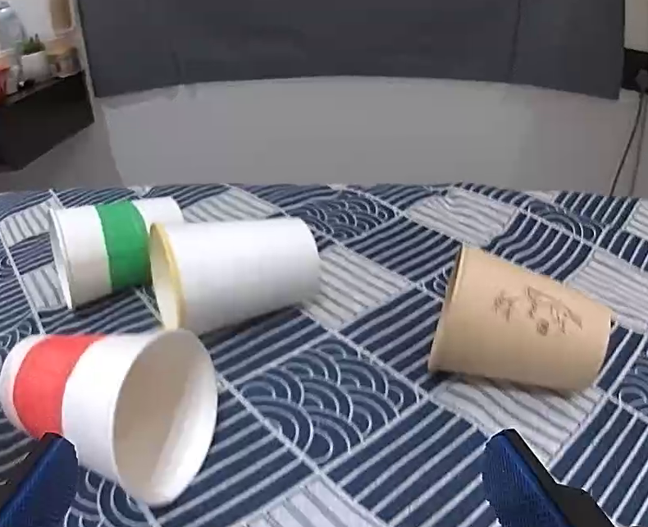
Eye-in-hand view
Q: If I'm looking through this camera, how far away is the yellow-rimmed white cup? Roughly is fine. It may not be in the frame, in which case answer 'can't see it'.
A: It's roughly 271 mm from the lens.
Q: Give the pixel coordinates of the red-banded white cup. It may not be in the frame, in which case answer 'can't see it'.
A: x=111, y=403
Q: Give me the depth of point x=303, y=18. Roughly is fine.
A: The depth is 905 mm.
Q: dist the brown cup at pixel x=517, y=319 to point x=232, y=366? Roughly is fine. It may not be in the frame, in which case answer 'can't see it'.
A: About 155 mm, straight-line.
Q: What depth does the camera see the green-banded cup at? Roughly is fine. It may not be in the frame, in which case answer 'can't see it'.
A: 304 mm, roughly.
